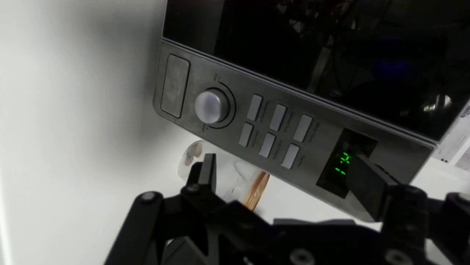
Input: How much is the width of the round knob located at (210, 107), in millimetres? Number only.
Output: 32
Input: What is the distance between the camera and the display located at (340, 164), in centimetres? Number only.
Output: 20.5
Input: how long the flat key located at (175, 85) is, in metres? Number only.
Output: 0.058
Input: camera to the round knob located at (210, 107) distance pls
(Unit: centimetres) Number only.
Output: 23.7
